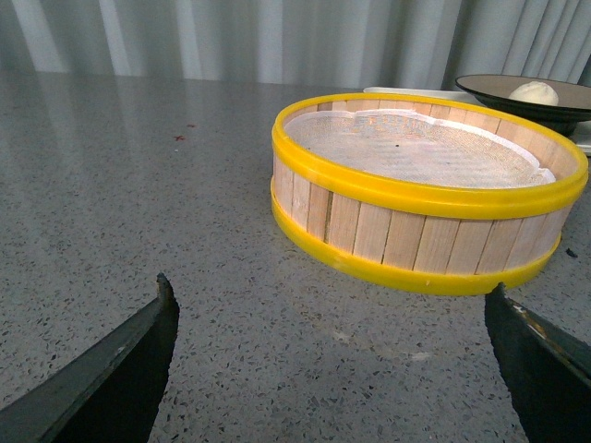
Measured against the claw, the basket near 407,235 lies right.
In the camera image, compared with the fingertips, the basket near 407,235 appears higher.
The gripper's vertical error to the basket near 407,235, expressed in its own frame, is 3.5 centimetres down.
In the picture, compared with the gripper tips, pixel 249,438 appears lower.
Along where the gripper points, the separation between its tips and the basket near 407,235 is 9.4 centimetres.
